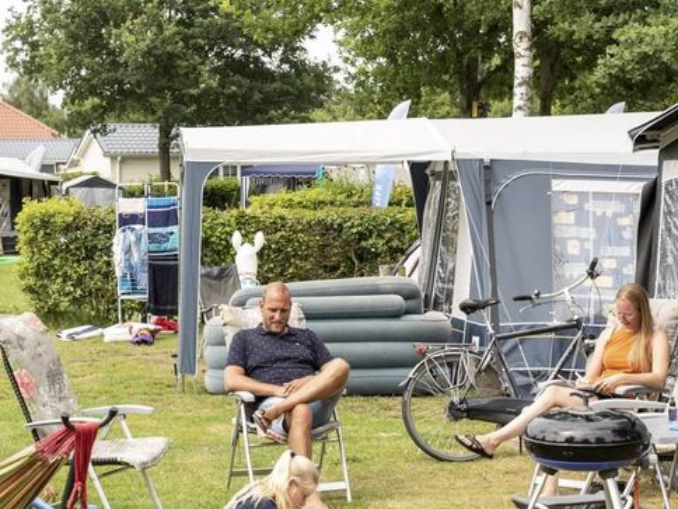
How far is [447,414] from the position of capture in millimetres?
8010

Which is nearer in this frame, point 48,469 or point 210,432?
point 48,469

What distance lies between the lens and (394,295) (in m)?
10.3

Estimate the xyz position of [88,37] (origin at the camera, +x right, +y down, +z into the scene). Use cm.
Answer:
(-602, -523, 3287)

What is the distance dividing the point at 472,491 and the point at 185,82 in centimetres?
2638

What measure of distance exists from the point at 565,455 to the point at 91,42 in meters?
29.4

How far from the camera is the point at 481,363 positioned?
31.0ft

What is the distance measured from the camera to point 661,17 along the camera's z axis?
1629 cm

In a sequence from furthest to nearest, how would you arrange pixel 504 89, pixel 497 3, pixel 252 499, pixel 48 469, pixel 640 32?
pixel 504 89 → pixel 497 3 → pixel 640 32 → pixel 252 499 → pixel 48 469

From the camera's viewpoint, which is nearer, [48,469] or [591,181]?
[48,469]

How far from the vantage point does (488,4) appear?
20.1 metres

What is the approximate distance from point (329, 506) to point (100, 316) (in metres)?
8.46

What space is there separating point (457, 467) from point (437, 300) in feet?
14.6

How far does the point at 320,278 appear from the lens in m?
15.4

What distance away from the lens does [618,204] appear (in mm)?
10974

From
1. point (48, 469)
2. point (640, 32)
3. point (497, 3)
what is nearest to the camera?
point (48, 469)

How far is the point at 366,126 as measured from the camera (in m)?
11.1

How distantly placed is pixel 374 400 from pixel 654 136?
3140 millimetres

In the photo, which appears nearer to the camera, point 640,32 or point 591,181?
point 591,181

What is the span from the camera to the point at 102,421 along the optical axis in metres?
5.16

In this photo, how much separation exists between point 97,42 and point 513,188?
78.0 ft

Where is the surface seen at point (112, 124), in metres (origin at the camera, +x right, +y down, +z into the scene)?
(-6.08, -3.50, 36.67)

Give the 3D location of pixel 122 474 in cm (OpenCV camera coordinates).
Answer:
(-124, 126, 779)
